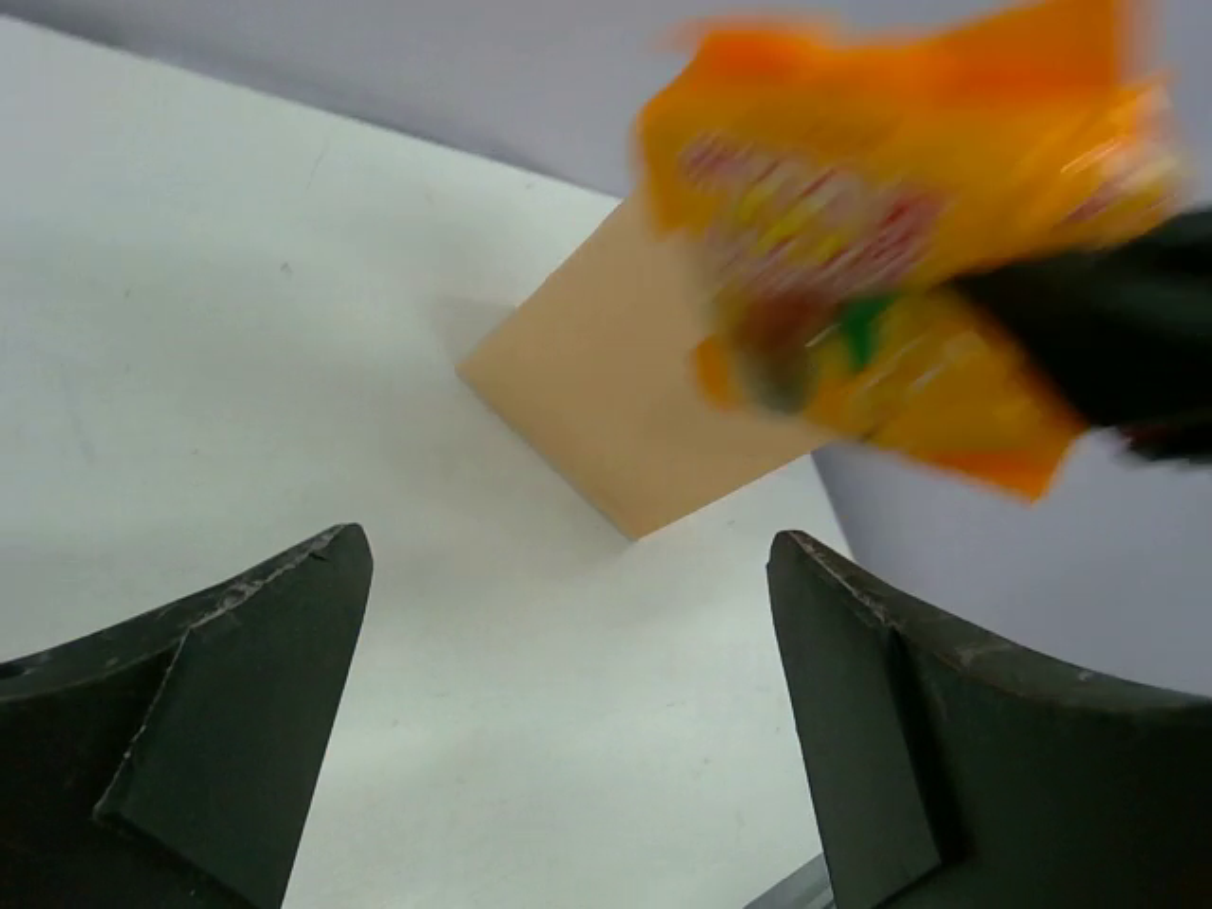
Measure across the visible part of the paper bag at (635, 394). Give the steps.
Physical size ≈ 20.7 cm
Opposite edges: (543, 283), (720, 496)
Apparent size = √((720 − 543)² + (496 − 283)²) = 277 px
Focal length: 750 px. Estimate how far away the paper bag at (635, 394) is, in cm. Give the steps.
Depth = focal length × physical size ÷ apparent size = 750 × 20.7 ÷ 277 = 56.0 cm
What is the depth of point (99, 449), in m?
0.41
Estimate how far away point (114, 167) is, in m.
0.49
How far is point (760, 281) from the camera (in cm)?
25.1
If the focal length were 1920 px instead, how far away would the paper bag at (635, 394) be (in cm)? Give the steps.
Depth = focal length × physical size ÷ apparent size = 1920 × 20.7 ÷ 277 = 143.5 cm
